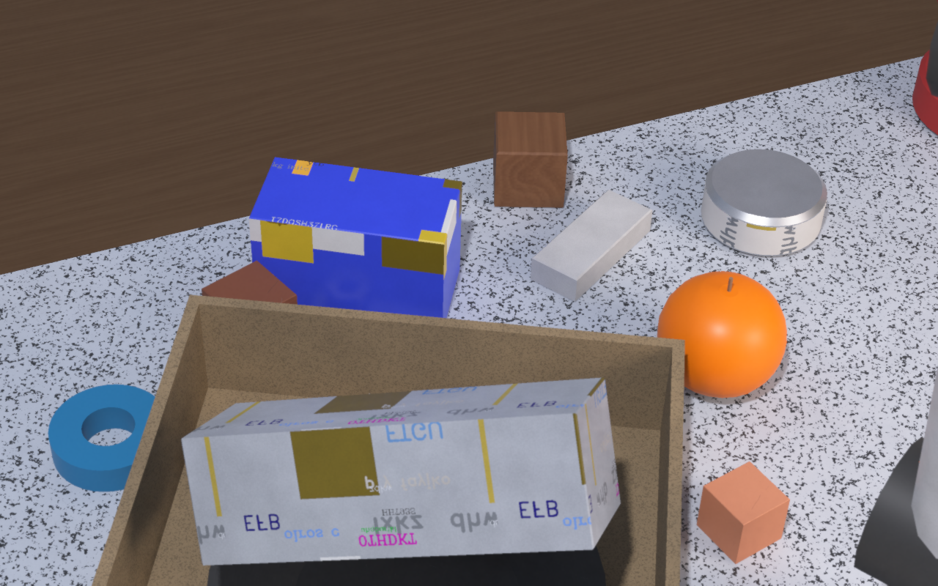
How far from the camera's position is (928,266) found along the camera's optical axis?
47.29 inches

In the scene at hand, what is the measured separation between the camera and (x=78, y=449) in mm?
1030

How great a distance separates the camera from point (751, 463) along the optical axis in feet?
3.325

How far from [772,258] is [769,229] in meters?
0.029

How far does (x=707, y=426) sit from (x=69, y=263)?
445 mm

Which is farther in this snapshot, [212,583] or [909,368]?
[909,368]

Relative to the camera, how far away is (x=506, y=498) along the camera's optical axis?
848 millimetres

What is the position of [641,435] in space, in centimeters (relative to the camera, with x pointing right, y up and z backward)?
(10.7, -8.8, -107.2)

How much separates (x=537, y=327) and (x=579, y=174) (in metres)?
0.258

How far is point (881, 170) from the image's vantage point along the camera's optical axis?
4.201 feet

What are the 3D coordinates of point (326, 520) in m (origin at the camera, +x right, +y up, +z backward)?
(-0.072, -0.115, -0.876)

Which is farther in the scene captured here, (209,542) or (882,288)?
(882,288)

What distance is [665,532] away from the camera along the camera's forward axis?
93.8 centimetres

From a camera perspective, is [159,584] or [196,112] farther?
[196,112]

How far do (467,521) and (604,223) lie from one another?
1.268 feet

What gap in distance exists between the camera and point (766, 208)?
1.189m

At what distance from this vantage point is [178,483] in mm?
1033

